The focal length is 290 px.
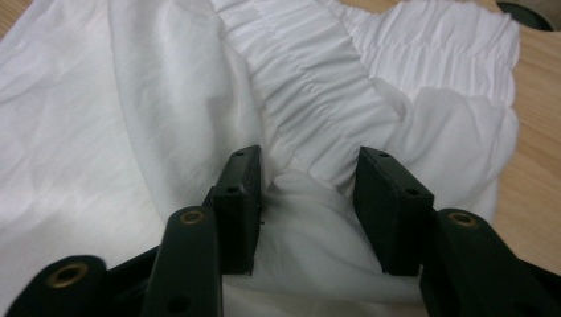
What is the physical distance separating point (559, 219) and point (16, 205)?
20.9 centimetres

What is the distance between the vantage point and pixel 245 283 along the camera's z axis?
0.273 ft

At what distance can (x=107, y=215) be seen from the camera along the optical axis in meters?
0.097

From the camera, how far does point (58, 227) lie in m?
0.095

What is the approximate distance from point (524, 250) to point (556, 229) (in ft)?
0.059

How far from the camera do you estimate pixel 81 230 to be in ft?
0.310

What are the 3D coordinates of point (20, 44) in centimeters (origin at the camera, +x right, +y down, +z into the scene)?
(-13.9, -6.1, 15.3)

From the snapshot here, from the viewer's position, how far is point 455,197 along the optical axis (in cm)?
9.8

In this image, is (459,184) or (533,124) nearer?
(459,184)

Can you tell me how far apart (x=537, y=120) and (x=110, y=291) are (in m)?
0.188

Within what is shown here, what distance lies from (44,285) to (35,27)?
6.82 inches

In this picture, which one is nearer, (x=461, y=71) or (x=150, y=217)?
(x=150, y=217)

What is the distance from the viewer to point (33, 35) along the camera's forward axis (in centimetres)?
15.7

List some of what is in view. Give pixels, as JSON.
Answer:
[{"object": "shirred band", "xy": [318, 79]}]

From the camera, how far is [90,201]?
99 millimetres

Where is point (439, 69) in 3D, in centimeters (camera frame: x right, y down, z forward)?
(7.8, -4.3, 13.9)

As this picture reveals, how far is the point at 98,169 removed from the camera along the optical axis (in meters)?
0.108

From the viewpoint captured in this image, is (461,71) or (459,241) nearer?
(459,241)
